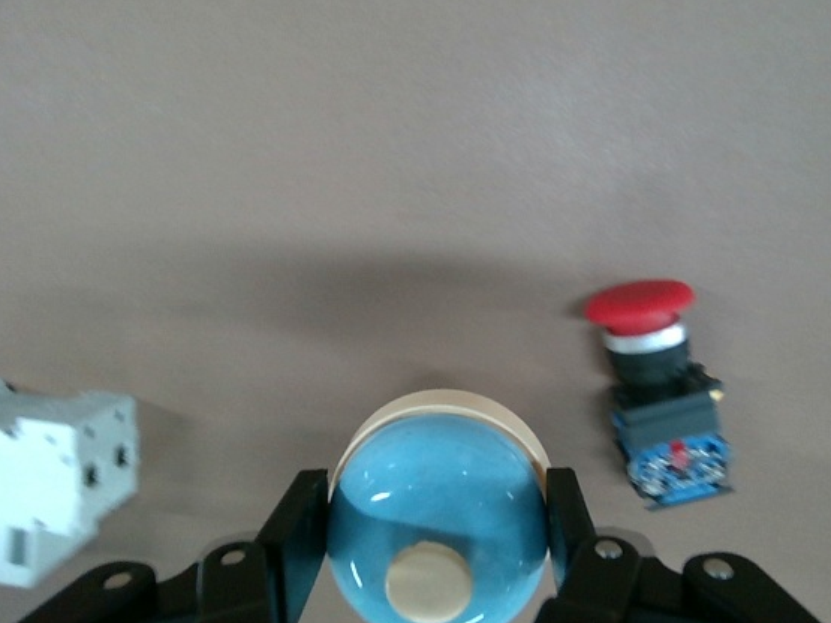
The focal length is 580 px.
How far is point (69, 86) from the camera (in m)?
0.225
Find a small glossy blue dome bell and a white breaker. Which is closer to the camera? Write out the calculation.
Small glossy blue dome bell: at (437, 517), depth ≈ 13.6 cm
White breaker: at (66, 457), depth ≈ 20.9 cm
Depths: 13.6 < 20.9
Closer: small glossy blue dome bell
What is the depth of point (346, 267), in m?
0.230
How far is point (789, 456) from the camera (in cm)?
23.3
